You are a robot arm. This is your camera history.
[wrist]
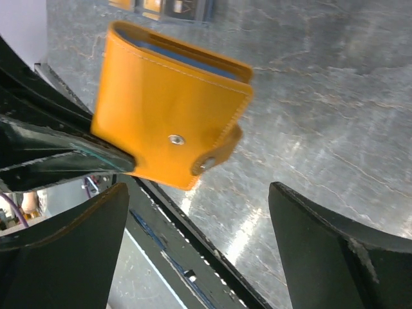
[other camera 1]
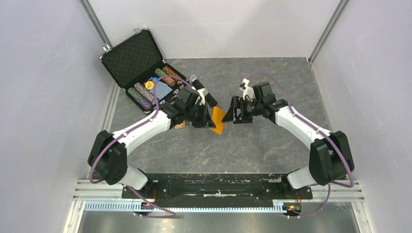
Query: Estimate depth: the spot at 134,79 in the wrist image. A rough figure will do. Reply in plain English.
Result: 14 cm.
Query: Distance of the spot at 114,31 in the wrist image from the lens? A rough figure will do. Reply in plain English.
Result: Looks like 12 cm.
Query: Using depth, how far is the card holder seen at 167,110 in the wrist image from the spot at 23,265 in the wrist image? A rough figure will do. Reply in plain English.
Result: Approximately 10 cm.
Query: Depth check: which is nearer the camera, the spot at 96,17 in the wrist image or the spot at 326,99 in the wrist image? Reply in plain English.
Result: Pretty sure it's the spot at 326,99 in the wrist image.
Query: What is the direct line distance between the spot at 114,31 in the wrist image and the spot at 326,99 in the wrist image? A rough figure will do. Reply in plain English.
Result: Around 17 cm.
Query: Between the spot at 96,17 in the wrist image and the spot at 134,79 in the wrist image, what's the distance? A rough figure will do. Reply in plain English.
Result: Around 37 cm, point to point.
